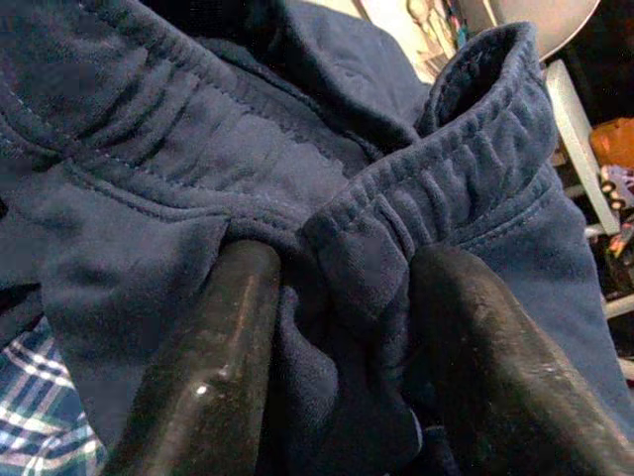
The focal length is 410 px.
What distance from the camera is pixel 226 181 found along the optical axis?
0.11 metres

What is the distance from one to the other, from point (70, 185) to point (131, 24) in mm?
41

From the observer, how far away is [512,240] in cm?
11.2

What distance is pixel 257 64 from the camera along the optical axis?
12.9cm

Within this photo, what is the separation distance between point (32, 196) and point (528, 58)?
0.14 meters

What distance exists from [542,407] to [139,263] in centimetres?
8.2

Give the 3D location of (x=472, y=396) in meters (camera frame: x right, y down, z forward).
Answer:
(0.023, 0.024, 0.062)

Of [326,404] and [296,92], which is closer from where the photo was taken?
[326,404]

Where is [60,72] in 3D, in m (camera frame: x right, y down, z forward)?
(-0.056, -0.036, 0.086)

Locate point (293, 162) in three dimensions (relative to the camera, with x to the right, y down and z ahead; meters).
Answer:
(-0.008, -0.023, 0.121)

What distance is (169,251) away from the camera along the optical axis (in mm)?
89

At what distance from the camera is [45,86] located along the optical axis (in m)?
0.09

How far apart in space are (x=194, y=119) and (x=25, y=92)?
0.117ft

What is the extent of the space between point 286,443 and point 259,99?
9.7cm

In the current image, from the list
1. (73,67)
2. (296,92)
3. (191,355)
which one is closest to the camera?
(191,355)

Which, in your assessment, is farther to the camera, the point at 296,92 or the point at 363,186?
the point at 296,92

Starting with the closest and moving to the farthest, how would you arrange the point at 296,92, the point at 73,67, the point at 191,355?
the point at 191,355 → the point at 73,67 → the point at 296,92

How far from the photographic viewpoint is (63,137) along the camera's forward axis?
9.3 centimetres

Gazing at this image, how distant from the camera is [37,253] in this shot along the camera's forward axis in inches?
4.10

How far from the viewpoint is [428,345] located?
0.287ft

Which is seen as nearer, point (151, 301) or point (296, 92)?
point (151, 301)

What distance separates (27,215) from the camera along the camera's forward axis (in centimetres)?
10.0

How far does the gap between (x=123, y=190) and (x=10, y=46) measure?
0.116 feet
